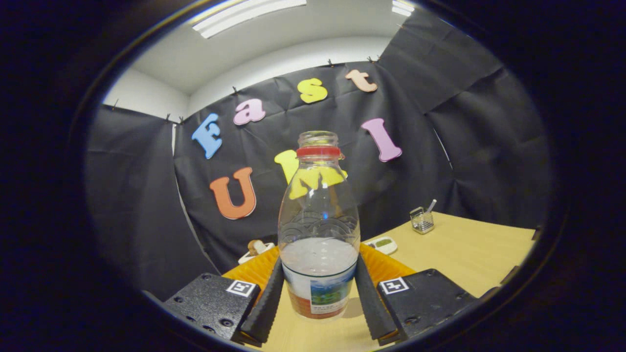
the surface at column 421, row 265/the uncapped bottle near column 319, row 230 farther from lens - The surface at column 421, row 265.
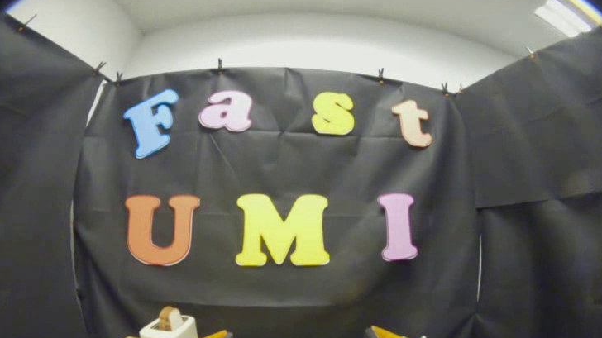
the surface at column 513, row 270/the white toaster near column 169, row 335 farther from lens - The surface at column 513, row 270.
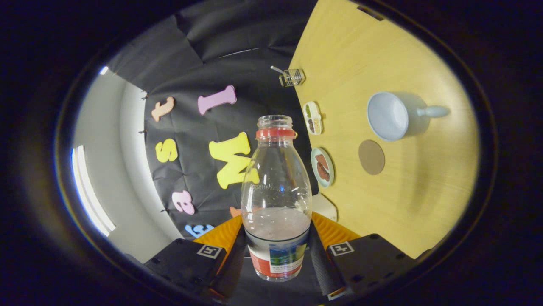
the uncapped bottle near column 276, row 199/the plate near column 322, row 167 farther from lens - The plate.
